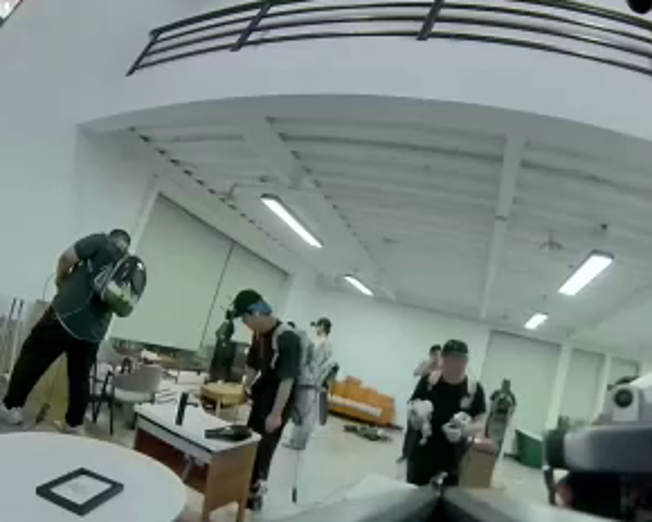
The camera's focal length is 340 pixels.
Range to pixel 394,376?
5829 mm.
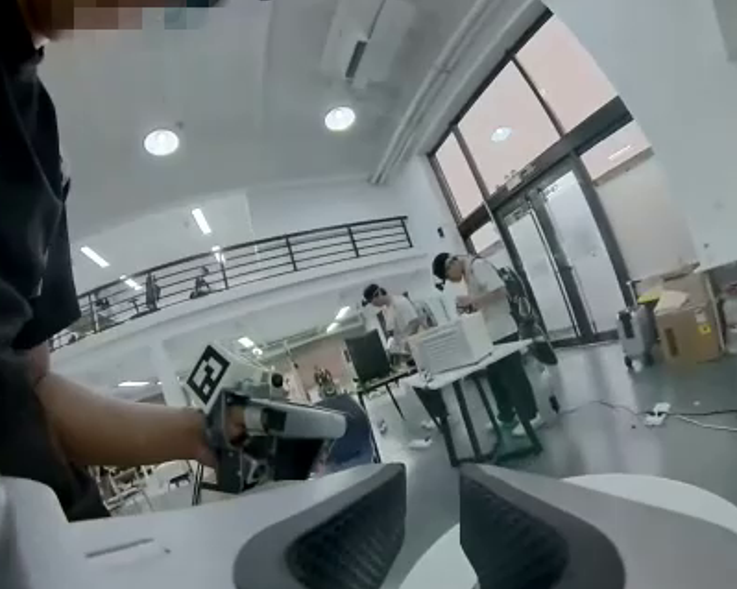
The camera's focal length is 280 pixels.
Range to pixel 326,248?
5715 mm.
